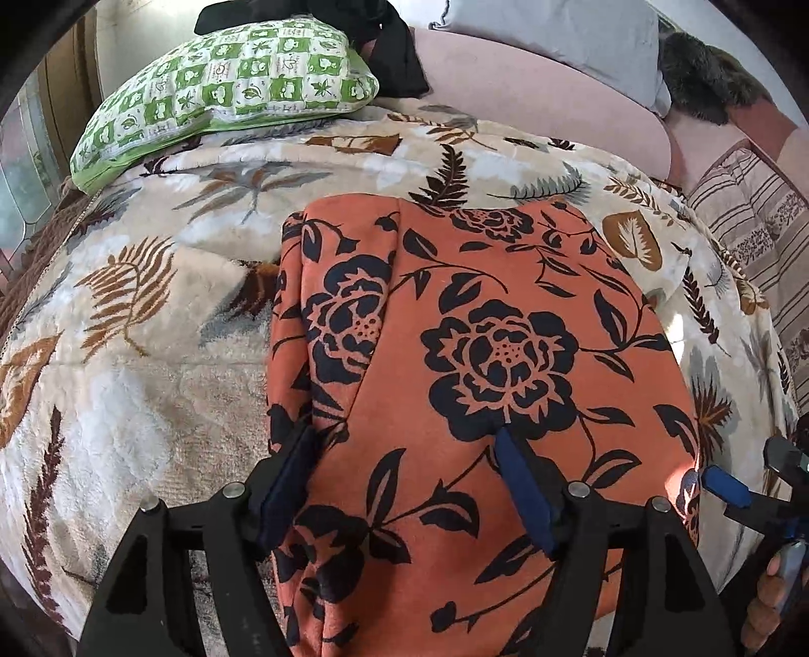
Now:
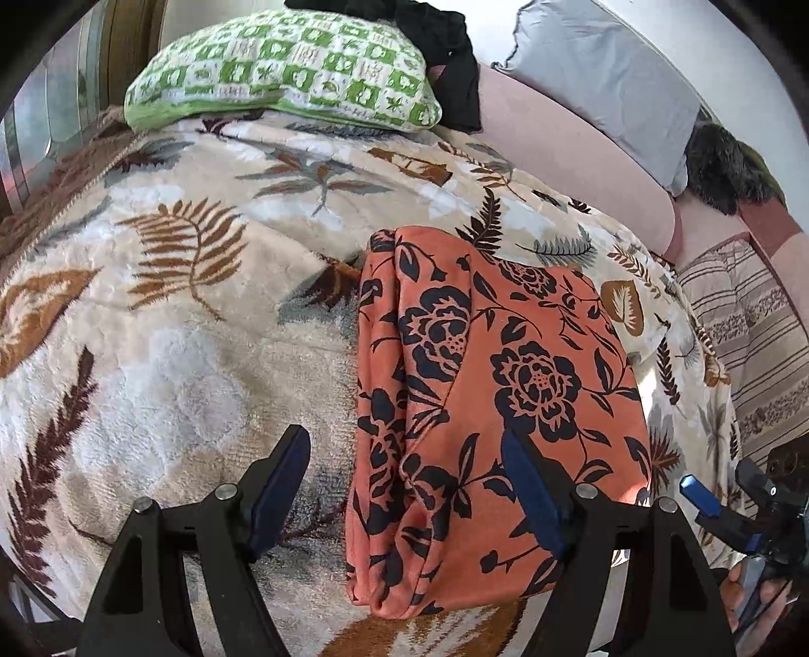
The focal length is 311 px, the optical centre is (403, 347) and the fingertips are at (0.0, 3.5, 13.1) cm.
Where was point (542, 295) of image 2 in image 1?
[513, 239]
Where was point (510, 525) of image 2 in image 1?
[475, 567]
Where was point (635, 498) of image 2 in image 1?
[680, 484]
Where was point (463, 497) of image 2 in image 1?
[389, 538]
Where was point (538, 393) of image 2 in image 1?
[505, 373]
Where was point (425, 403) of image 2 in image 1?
[325, 416]
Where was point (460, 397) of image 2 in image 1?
[371, 401]
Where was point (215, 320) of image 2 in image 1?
[139, 357]
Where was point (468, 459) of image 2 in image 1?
[385, 489]
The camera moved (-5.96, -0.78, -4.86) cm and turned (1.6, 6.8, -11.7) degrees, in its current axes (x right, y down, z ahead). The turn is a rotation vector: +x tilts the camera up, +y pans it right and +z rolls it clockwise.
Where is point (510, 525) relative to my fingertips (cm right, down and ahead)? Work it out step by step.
In image 1: (475, 567)
Lens distortion: too large to triangulate
Depth by eye ≈ 13.9 cm
Right of the camera ≈ 5.7 cm
Down from the camera ≈ 9.5 cm
Offset = (right, down, depth) − fingertips = (5.7, 9.5, 13.9) − (0.0, 3.5, 13.1) = (5.7, 6.0, 0.8) cm
If I closed now, would that point be between the fingertips? no
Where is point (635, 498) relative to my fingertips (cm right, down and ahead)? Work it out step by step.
In image 1: (680, 484)
Lens distortion: too large to triangulate
Depth by eye ≈ 16.6 cm
Right of the camera ≈ 17.7 cm
Down from the camera ≈ 11.4 cm
Offset = (right, down, depth) − fingertips = (17.7, 11.4, 16.6) − (0.0, 3.5, 13.1) = (17.7, 7.9, 3.5) cm
If I closed now, would that point be between the fingertips? no
